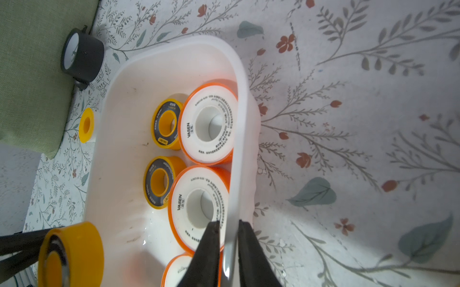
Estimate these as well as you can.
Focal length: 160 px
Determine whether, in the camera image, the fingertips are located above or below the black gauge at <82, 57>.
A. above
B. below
B
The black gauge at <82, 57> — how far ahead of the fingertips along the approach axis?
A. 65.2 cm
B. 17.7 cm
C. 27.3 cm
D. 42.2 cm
C
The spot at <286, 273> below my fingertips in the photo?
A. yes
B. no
A
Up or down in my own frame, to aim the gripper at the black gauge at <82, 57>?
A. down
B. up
B
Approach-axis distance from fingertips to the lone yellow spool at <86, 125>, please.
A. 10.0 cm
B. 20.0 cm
B
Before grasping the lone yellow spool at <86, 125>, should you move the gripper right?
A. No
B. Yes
A
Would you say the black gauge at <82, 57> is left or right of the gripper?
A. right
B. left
B
